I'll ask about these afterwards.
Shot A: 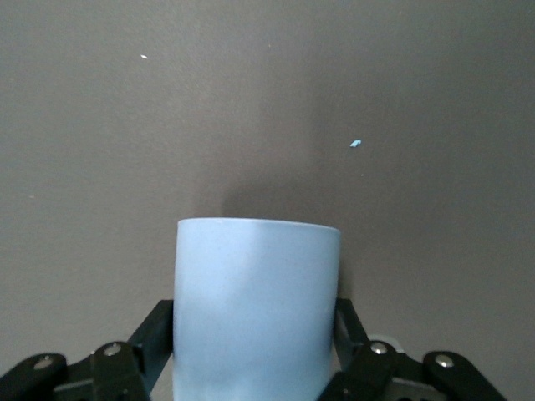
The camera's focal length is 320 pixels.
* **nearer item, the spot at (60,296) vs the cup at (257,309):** The cup at (257,309).
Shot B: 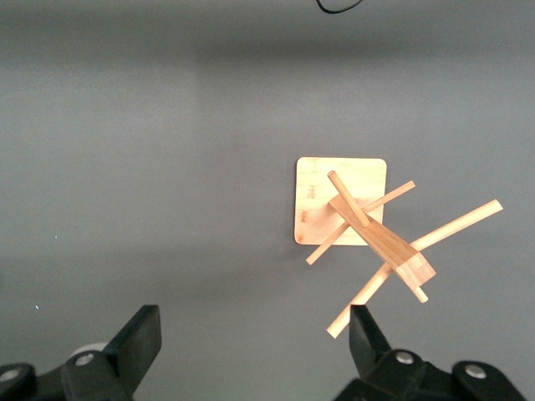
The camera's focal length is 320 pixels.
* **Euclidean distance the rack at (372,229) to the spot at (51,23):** 62.6 centimetres.
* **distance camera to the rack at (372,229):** 35.3 centimetres.
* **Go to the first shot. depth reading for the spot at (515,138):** 21.1 centimetres.
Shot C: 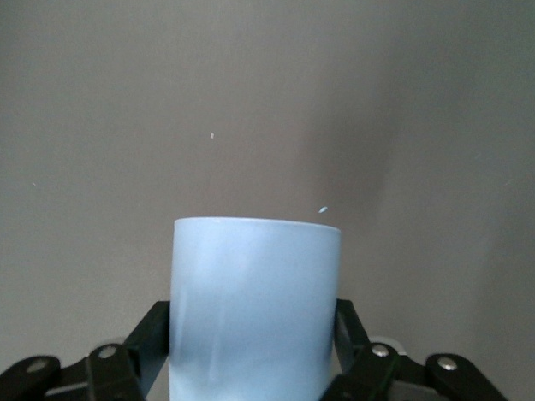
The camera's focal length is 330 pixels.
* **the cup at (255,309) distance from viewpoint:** 12.0 centimetres.
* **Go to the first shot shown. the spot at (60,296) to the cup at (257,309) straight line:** 14.6 centimetres.
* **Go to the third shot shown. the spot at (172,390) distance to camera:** 13.4 centimetres.
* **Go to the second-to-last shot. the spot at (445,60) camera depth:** 55.9 centimetres.
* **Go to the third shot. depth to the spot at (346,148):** 38.0 centimetres.
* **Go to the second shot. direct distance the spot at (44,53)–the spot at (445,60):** 70.1 centimetres.
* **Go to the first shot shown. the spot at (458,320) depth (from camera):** 19.8 centimetres.
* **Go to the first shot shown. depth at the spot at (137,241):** 20.0 centimetres.
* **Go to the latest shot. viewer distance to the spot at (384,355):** 10.6 centimetres.
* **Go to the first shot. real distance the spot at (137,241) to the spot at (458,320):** 20.4 centimetres.
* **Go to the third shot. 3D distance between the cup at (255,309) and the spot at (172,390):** 5.3 centimetres.
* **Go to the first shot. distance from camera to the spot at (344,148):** 20.8 centimetres.
